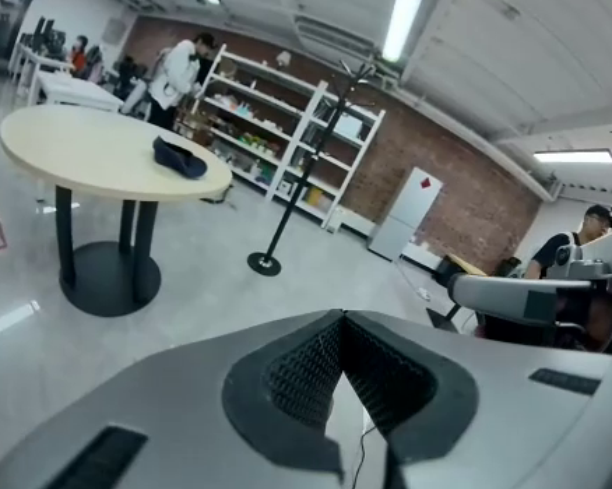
- shallower of the point at (x=296, y=126) and the point at (x=213, y=287): The point at (x=213, y=287).
- depth of the point at (x=425, y=32): 1.2m.
- the point at (x=296, y=126) to the point at (x=213, y=287) dist: 2.6m.
- depth to the point at (x=309, y=257): 2.2m.
- camera-to-point at (x=461, y=231) distance: 3.4m.
- distance the point at (x=438, y=206) to the point at (x=465, y=137): 1.3m.
